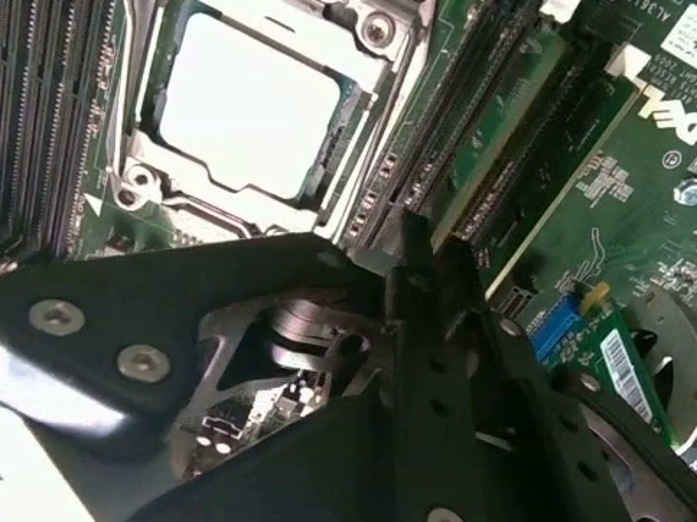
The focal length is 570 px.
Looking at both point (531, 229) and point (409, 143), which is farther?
point (409, 143)

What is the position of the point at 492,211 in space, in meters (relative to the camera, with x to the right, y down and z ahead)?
(0.042, -0.015, 0.166)

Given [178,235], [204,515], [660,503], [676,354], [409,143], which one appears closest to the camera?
[204,515]

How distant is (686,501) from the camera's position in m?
0.092

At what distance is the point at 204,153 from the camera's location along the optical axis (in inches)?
6.62

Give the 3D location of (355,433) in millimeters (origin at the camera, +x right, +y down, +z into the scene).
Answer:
(1, 25, 82)

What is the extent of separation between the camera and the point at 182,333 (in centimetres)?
8.2

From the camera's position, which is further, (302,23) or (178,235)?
(178,235)

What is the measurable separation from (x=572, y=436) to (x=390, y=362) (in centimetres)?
3.2

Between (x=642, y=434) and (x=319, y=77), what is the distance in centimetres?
11.4

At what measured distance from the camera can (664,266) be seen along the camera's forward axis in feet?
0.557

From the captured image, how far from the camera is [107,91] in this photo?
0.561ft

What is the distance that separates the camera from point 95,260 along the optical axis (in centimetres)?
8.7

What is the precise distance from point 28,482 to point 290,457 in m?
0.033

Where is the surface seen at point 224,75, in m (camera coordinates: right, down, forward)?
(-0.033, -0.049, 0.155)

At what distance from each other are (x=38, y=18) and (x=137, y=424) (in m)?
0.138

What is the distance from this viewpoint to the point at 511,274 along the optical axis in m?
0.173

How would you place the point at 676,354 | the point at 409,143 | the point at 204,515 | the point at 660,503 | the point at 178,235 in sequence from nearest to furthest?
1. the point at 204,515
2. the point at 660,503
3. the point at 676,354
4. the point at 409,143
5. the point at 178,235

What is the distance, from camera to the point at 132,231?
0.195 metres

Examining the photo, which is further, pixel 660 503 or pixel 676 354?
pixel 676 354

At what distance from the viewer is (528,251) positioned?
0.175 meters

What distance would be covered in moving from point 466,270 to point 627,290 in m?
0.067

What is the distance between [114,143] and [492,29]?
0.375ft
